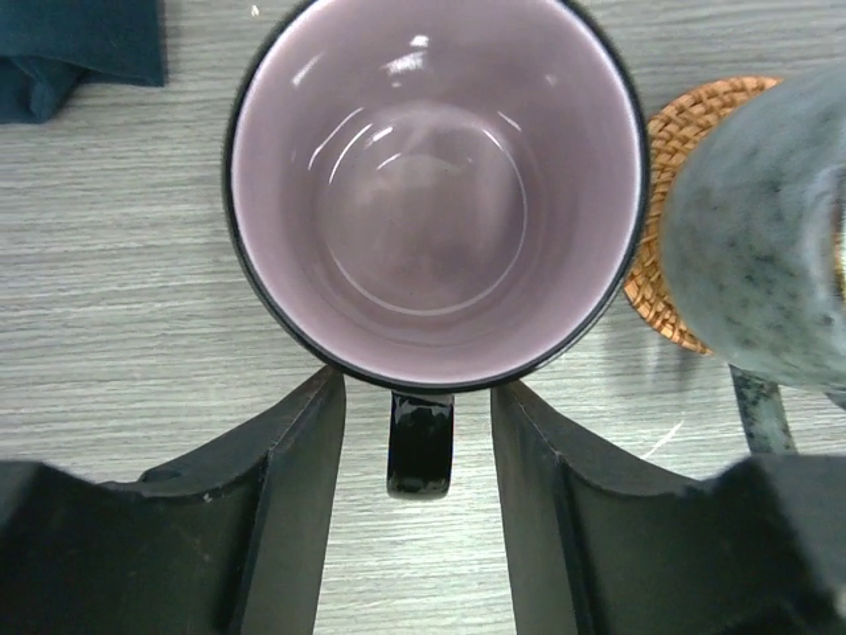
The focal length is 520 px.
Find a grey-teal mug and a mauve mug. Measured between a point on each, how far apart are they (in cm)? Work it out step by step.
Grey-teal mug: pixel (754, 225), depth ≈ 12.8 cm
Mauve mug: pixel (430, 185), depth ≈ 14.3 cm
Offset across the image ≈ 8.2 cm
Depth offset = 14.3 − 12.8 = 1.5 cm
Distance = √(offset across the image² + depth offset²) = √(8.2² + 1.5²) = 8.3 cm
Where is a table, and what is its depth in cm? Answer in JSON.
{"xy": [132, 331], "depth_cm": 20.0}
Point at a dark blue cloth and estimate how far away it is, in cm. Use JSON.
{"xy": [73, 46], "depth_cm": 15.7}
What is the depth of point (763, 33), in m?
0.197
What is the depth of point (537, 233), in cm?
13.7
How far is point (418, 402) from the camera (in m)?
0.120
